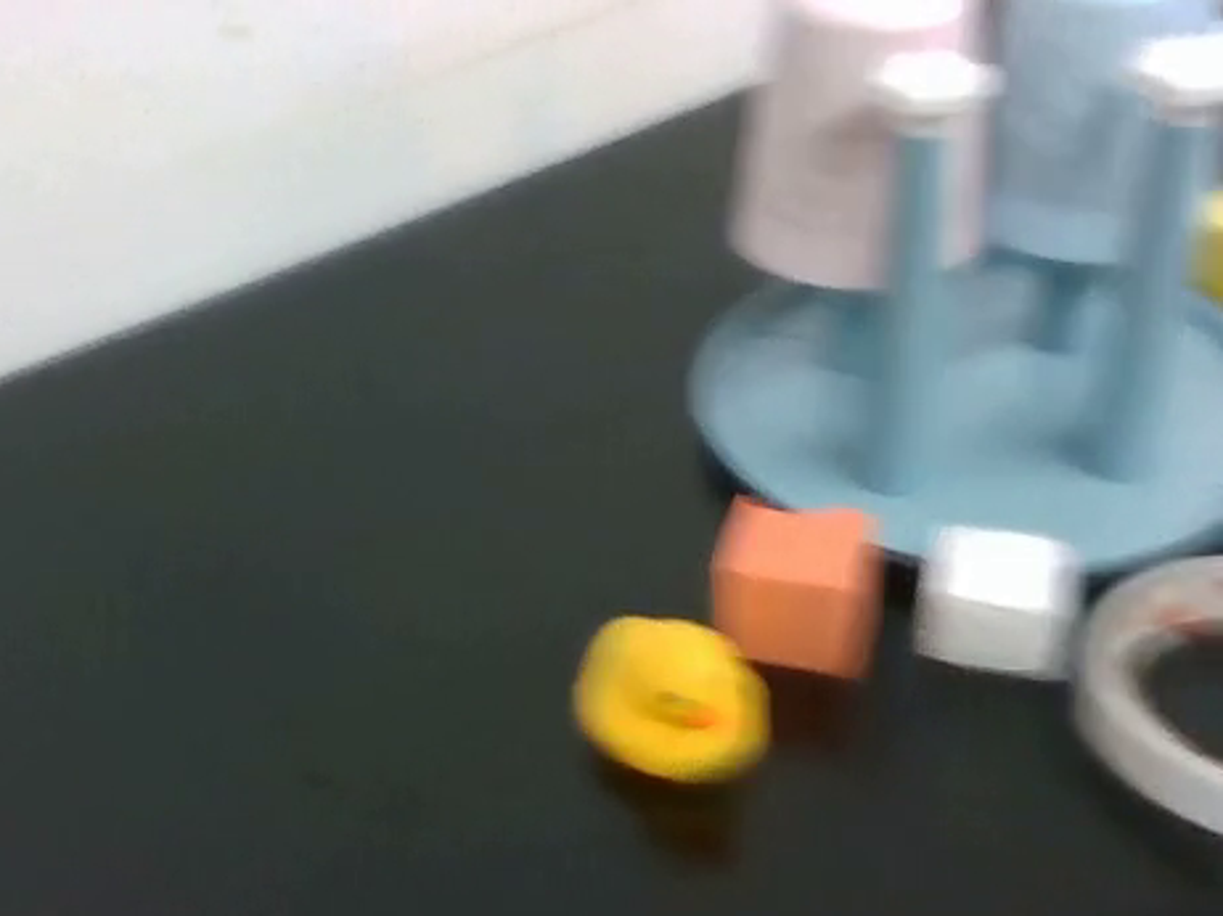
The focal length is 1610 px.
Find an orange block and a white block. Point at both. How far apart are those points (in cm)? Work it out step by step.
Orange block: at (795, 575), depth ≈ 47.7 cm
White block: at (996, 594), depth ≈ 47.2 cm
Difference across the image ≈ 5.7 cm
Depth difference = 47.7 - 47.2 = 0.5 cm
Distance = sqrt(difference across the image^2 + depth difference^2) = sqrt(5.7^2 + 0.5^2) = 5.7 cm
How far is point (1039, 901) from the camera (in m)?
0.417
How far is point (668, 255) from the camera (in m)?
0.680
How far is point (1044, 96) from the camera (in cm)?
51.5
